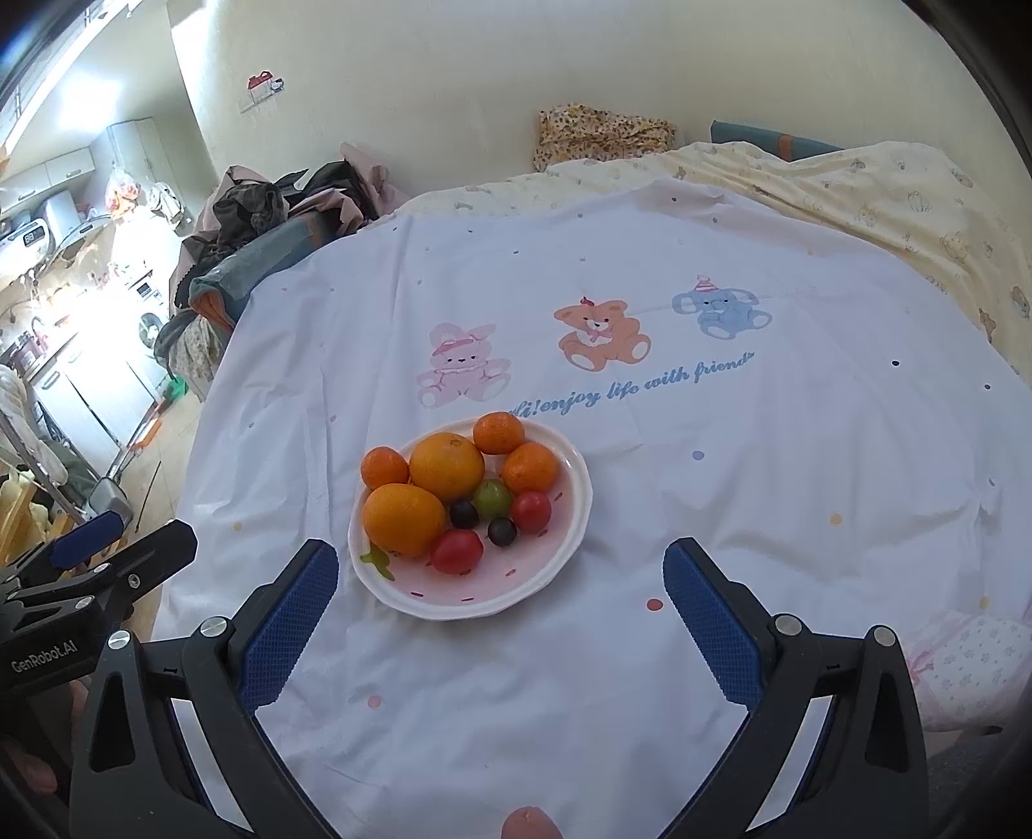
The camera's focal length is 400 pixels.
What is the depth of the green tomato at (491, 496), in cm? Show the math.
Real span ≈ 3.2 cm
Edges: (483, 480), (502, 516)
Span in pixels = √((502 - 483)² + (516 - 480)²) = 41 px
Distance = focal length · real span / span in pixels = 400 · 3.2 / 41 = 31.2 cm
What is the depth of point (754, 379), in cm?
33.3
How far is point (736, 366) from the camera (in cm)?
35.1
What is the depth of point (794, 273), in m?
0.443
